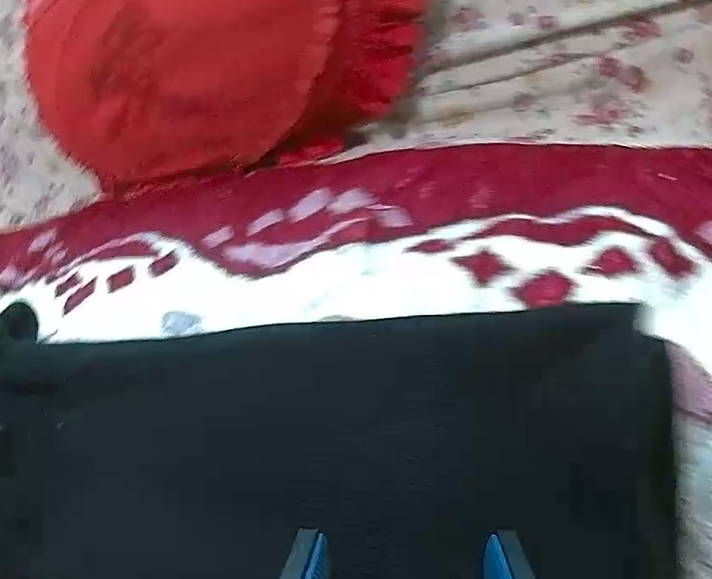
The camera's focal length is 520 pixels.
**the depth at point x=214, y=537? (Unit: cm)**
Estimated at 14.0 centimetres.

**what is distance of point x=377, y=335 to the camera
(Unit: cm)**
Around 16.8 centimetres.

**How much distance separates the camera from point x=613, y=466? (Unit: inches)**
Around 4.7 inches.

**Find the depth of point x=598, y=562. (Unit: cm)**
That's 10.8 centimetres.

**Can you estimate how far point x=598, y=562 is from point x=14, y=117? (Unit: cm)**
Close to 83.1 centimetres.

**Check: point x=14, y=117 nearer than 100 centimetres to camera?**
yes

